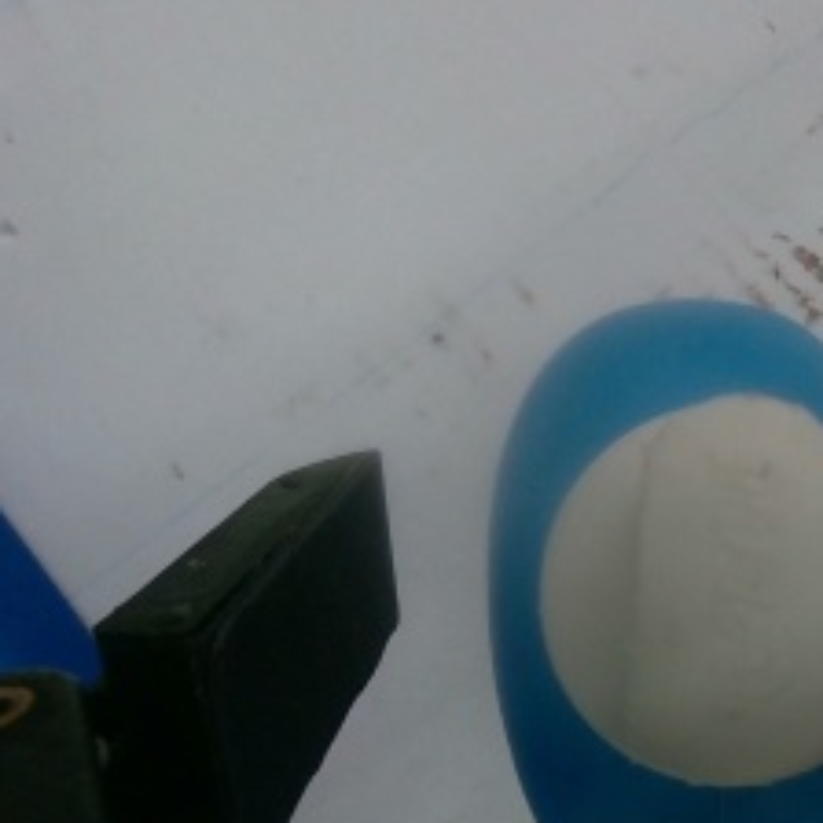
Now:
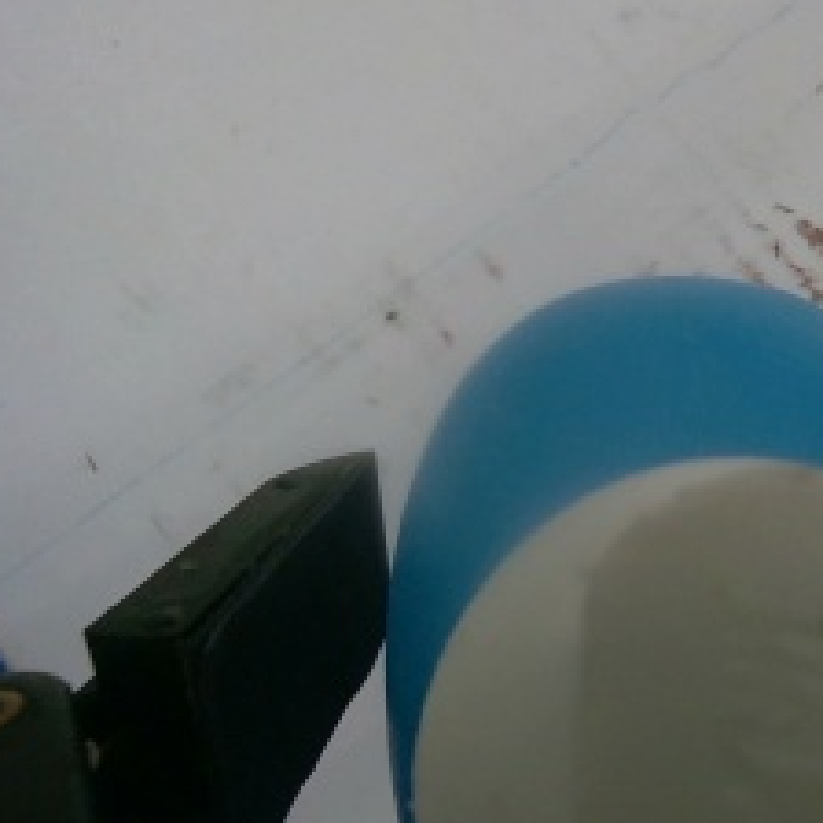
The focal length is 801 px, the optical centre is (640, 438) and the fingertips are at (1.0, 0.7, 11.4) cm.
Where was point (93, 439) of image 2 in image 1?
[179, 451]
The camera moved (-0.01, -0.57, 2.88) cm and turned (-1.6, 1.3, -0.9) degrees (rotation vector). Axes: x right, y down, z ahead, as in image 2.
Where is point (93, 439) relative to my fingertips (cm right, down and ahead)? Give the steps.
Same point in image 1: (179, 451)
Lens distortion: small
Corrected for the turn = (179, 451) rotated by (1.6, -1.3, 0.9) degrees = (154, 421)
Parallax in x = 154 - 93 = 61 px
Pixels from centre = 154 - 640 = -486 px
Depth = (focal length * move right - pixels from centre * move ahead) / parallax = (801 * (-0.01) - (-486) * 2.88) / 61 = (-8.01 - (-1399.68)) / 61 = 1391.67 / 61 = 22.8 cm
Right of the camera = (x - centre x) * depth / focal length = (93 - 640) * 22.8 / 801 = -15.6 cm
Down from the camera = (y - centre y) * depth / focal length = (439 - 438) * 22.8 / 801 = 0.0 cm
Offset = (right, down, depth) - fingertips = (-15.6, 0.0, 22.8) - (1.0, 0.7, 11.4) = (-16.6, -0.7, 11.4) cm
Between the fingers? no
